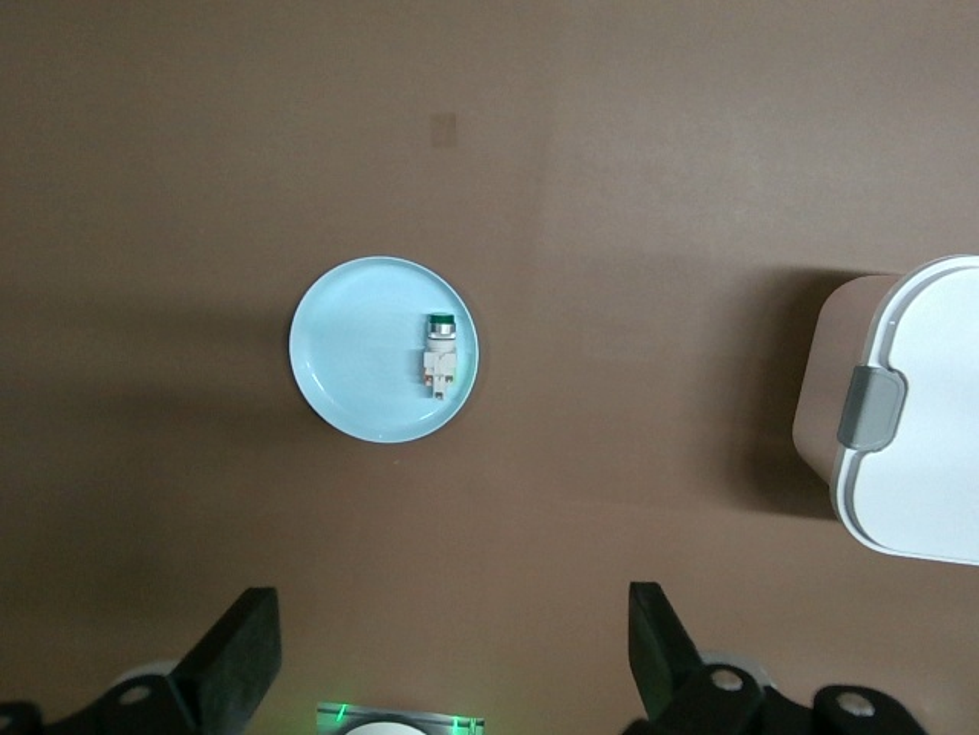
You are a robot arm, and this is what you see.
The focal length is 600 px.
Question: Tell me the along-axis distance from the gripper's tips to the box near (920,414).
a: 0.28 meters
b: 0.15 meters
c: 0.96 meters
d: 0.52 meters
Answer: a

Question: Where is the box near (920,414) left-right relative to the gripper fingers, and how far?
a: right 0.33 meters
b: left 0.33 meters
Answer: a

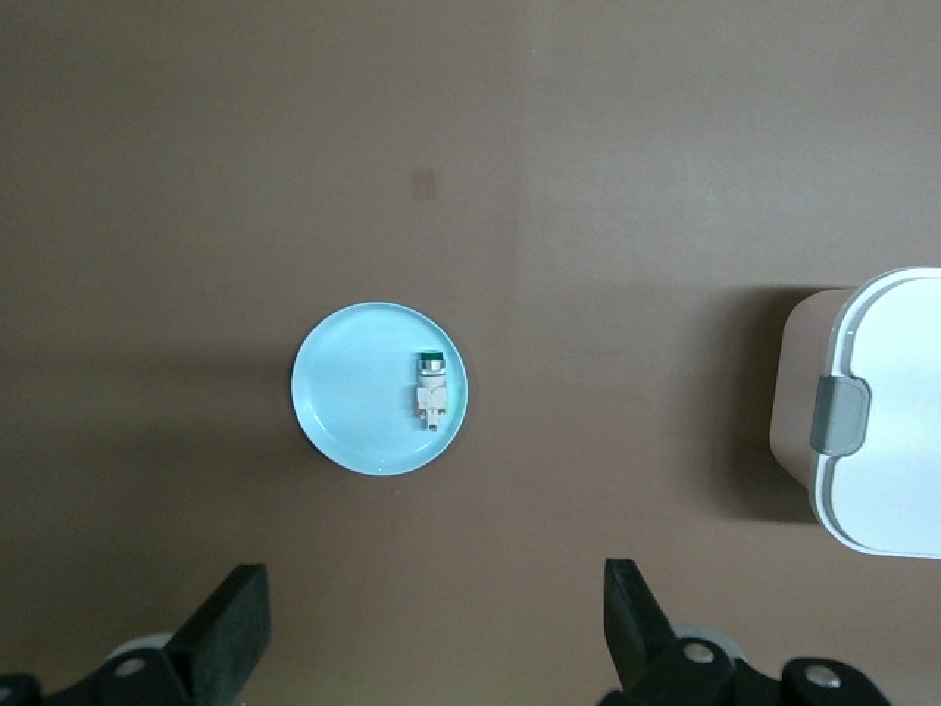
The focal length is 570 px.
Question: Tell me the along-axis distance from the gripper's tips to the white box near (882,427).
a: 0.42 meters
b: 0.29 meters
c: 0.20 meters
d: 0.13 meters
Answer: b

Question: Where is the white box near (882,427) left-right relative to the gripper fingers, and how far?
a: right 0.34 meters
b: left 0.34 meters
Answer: a

